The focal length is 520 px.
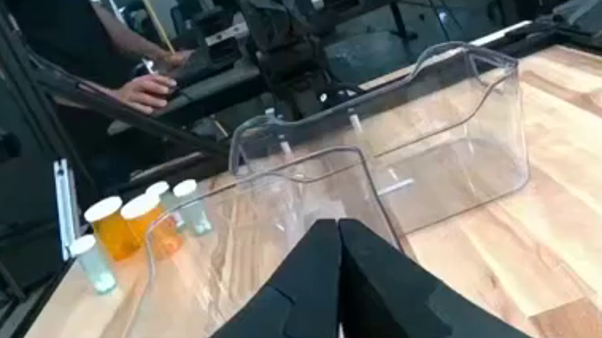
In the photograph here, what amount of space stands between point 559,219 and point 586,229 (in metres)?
0.02

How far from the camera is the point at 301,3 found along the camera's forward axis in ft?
1.80

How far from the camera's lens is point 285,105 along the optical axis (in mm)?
752

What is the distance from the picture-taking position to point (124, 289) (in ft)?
1.80

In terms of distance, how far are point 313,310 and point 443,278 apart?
1.094 ft

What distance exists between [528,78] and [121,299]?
55.8cm

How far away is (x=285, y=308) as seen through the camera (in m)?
0.07

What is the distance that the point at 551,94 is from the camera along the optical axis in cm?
59.6

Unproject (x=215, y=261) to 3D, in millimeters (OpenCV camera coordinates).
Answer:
(-88, 94, 532)

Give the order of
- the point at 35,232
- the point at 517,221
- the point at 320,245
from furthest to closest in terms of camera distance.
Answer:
the point at 35,232
the point at 517,221
the point at 320,245

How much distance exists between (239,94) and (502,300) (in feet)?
2.82

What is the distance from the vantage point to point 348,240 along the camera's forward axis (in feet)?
0.31

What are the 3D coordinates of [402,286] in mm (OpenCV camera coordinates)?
(14, 17, 74)

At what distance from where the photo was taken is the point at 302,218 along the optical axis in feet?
1.51

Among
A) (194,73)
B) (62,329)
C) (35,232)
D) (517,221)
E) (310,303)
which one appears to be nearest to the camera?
(310,303)

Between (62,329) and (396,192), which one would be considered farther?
(62,329)

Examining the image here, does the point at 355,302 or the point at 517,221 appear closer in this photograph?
the point at 355,302

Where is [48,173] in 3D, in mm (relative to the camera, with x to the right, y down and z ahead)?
(-405, 8, 820)

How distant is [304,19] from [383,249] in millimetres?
491

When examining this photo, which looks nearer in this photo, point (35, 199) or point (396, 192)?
point (396, 192)

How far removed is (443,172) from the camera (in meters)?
0.43

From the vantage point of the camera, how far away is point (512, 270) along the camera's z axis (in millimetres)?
360
